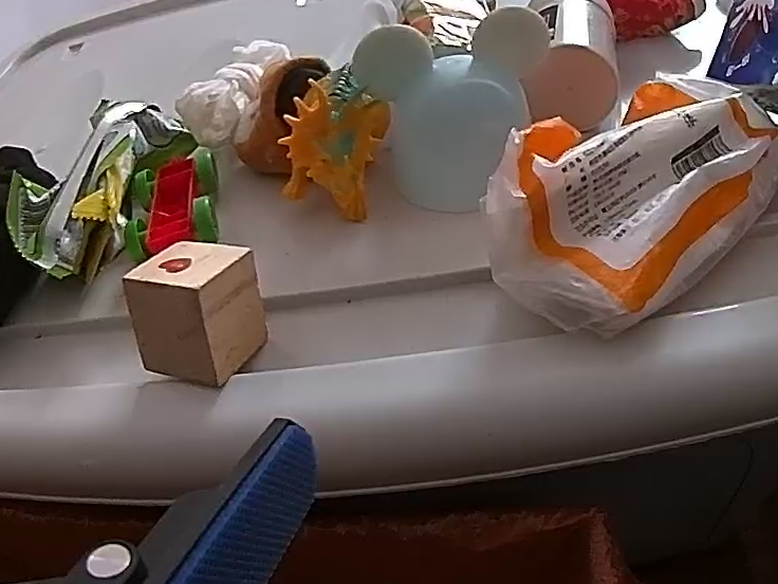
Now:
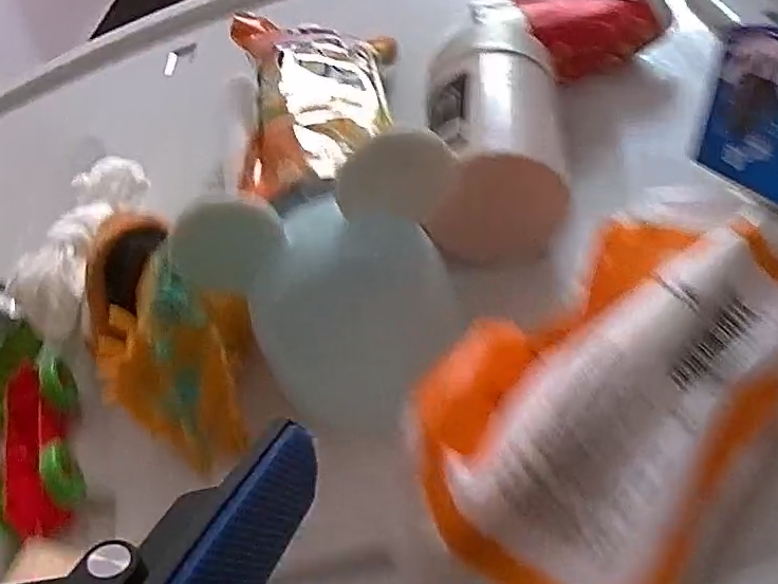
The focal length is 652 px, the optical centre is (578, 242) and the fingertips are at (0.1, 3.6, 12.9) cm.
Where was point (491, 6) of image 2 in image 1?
out of view
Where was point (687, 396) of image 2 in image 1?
[683, 175]
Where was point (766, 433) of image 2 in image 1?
[734, 220]
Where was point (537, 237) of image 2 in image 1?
[592, 118]
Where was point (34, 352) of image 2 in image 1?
[188, 150]
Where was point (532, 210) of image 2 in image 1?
[592, 94]
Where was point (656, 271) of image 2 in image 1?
[670, 110]
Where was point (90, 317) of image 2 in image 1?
[252, 122]
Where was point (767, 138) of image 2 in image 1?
[751, 52]
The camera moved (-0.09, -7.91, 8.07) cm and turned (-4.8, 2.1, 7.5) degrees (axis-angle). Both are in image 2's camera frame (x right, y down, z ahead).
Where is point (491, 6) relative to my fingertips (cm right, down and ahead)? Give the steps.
Same point in image 1: out of view, so can't triangulate
Depth ≈ 25.9 cm
Right of the camera ≈ -3.7 cm
Down from the camera ≈ -9.9 cm
Offset = (right, down, depth) - fingertips = (-3.7, -9.9, 25.9) - (0.1, 3.6, 12.9) = (-3.8, -13.5, 13.0) cm
Is that point where the fingertips would close? no
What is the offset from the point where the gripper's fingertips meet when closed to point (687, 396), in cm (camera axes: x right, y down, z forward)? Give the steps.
Same point in image 1: (683, 175)
Lens distortion: small
Without the rotation = (683, 175) rotated by (4.8, -2.1, -7.5) degrees = (647, 108)
Shift in y = 108 - 396 = -288 px
Pixels from centre = 108 - 242 = -134 px
Depth = (focal length * move down - pixels from centre * move ahead) / shift = (652 * (-7.91) - (-134) * 8.07) / (-288) = (-5157.32 - (-1081.38)) / (-288) = -4075.94 / (-288) = 14.2 cm
Right of the camera = (x - centre x) * depth / focal length = (687 - 578) * 14.2 / 652 = 2.4 cm
Down from the camera = (y - centre y) * depth / focal length = (396 - 242) * 14.2 / 652 = 3.4 cm
Offset = (right, down, depth) - fingertips = (2.4, 3.4, 14.2) - (0.1, 3.6, 12.9) = (2.3, -0.2, 1.3) cm
Is that point where the fingertips would close? maybe
